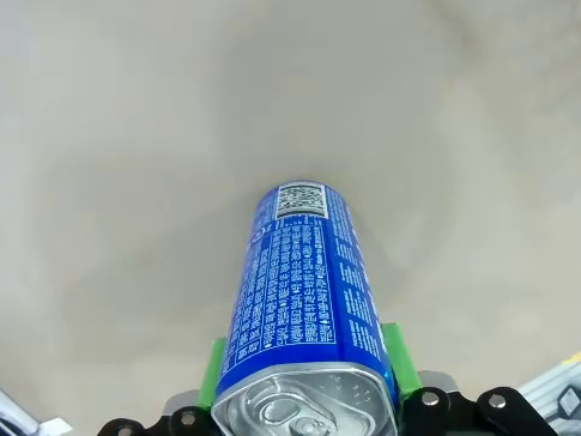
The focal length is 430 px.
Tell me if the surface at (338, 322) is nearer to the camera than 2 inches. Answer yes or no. No
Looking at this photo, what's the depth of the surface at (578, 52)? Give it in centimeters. Its depth is about 19.3 centimeters.
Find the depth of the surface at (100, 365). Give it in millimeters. Around 282 millimeters.
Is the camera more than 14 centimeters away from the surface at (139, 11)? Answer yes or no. Yes
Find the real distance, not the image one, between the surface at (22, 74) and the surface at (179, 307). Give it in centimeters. Close to 16.5 centimeters.
